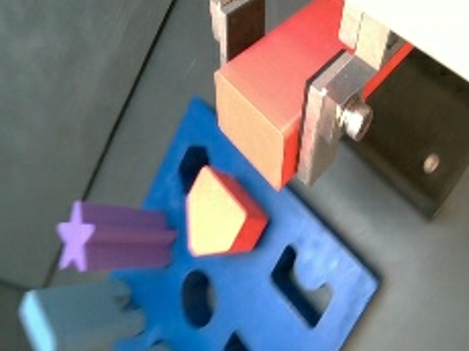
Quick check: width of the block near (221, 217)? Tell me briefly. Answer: Approximately 62mm.
